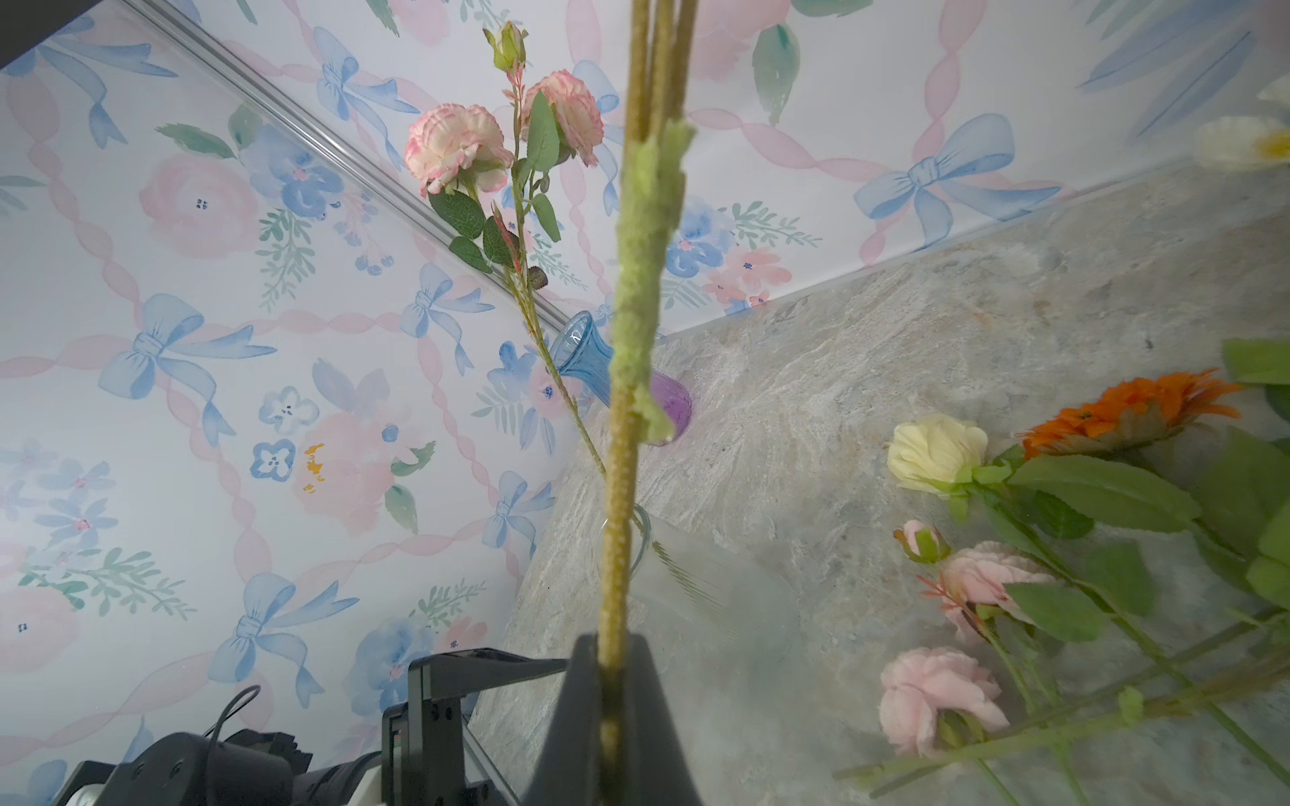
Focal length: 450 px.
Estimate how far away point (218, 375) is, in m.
0.664
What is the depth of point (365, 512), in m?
0.762
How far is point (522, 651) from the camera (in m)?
0.752
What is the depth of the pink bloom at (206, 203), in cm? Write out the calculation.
Actual span ≈ 14.8 cm
Edges: (174, 249), (232, 169)
Span in the image = sqrt((232 - 174)^2 + (249 - 169)^2) = 99 px
Depth = focal length * actual span / span in the image = 450 * 14.8 / 99 = 67.3 cm
